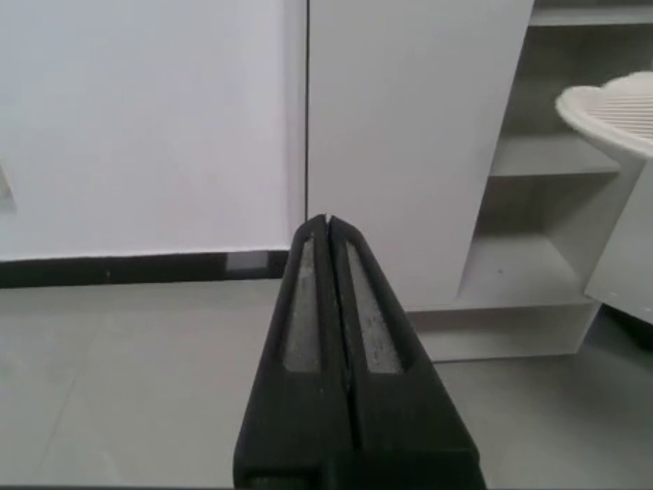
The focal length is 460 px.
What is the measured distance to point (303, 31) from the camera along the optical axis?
0.469 meters

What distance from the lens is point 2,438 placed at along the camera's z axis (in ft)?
2.151

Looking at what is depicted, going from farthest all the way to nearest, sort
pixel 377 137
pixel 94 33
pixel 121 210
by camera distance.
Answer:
pixel 121 210, pixel 94 33, pixel 377 137

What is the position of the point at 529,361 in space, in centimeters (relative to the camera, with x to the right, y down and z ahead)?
(36.6, 21.1, 85.3)

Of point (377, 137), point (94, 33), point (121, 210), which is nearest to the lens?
point (377, 137)

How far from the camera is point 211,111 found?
0.768 meters

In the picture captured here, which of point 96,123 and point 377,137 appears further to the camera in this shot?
point 96,123

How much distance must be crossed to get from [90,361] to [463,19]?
77.2 centimetres

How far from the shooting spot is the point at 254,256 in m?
0.925

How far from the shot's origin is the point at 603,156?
724 millimetres

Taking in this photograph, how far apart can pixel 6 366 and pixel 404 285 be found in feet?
2.308

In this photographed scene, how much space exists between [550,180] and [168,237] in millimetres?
732

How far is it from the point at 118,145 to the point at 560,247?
0.809 meters

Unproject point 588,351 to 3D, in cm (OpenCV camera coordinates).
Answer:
(48.6, 19.9, 88.3)

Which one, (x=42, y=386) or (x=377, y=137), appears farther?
(x=42, y=386)

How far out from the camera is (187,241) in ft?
2.935

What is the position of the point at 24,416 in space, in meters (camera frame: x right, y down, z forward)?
(-0.488, 0.276, 0.687)

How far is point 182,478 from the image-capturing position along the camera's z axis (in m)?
0.618

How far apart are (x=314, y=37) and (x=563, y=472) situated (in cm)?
70.2

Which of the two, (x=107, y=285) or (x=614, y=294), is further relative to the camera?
(x=107, y=285)

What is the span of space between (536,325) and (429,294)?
0.292 m

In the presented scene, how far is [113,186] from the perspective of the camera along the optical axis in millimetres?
814

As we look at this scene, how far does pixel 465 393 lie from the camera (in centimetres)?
78.6
